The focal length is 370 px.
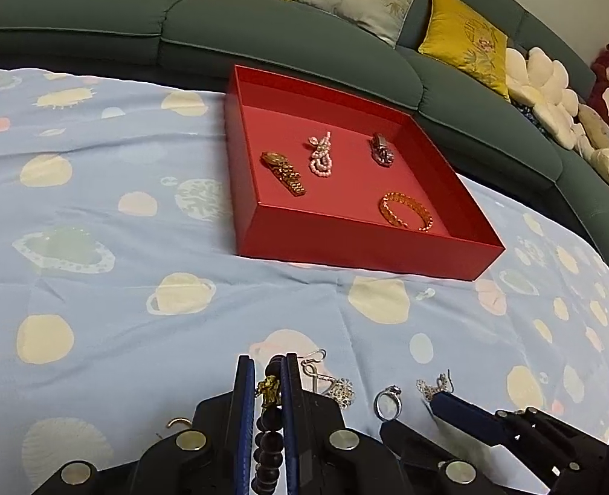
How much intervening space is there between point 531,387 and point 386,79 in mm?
858

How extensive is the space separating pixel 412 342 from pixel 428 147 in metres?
0.27

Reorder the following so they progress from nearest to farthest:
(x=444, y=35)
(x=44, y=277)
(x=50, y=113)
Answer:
(x=44, y=277) < (x=50, y=113) < (x=444, y=35)

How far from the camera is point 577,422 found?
275 mm

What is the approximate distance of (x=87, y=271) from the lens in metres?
0.20

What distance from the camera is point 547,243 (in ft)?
1.69

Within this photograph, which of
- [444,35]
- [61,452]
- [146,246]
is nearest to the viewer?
[61,452]

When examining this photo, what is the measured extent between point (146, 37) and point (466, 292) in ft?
2.84

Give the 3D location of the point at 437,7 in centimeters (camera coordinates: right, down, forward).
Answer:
(54.3, -95.5, 120.1)

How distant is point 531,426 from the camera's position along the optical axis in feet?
0.58

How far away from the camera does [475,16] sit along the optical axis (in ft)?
3.98

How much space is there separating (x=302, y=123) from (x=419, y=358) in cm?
30.0

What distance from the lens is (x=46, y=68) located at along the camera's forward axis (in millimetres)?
738

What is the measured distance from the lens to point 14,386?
5.46 inches

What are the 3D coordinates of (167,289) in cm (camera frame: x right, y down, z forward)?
(-8.4, 2.5, 21.8)

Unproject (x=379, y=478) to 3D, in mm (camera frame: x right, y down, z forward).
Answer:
(15, 44, 61)

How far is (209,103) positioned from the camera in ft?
1.28

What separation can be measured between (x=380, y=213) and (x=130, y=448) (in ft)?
0.98

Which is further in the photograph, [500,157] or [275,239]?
[500,157]

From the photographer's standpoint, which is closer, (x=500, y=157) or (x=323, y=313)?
(x=323, y=313)

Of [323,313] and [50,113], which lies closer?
[323,313]

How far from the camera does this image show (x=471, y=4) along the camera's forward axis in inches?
50.51

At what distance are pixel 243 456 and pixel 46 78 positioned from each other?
461 millimetres
